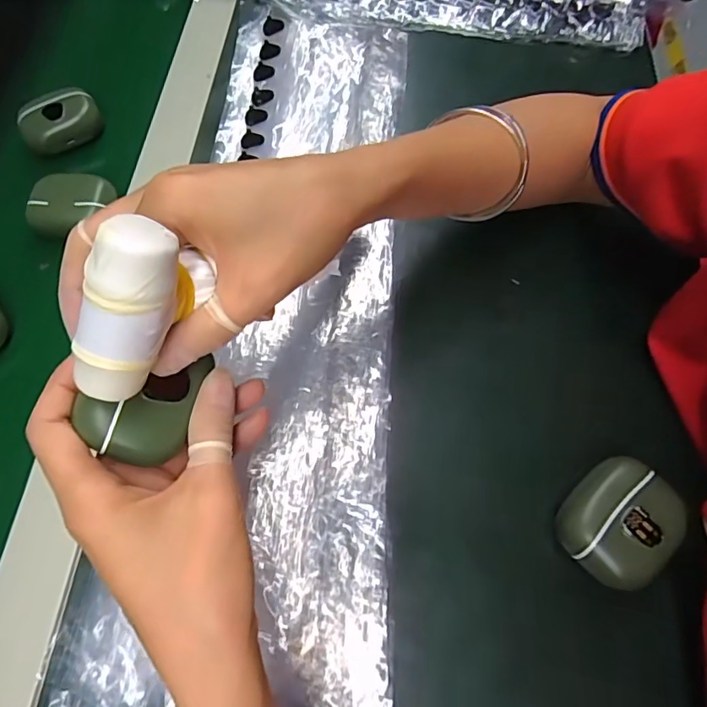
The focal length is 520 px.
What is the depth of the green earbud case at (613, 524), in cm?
26.1
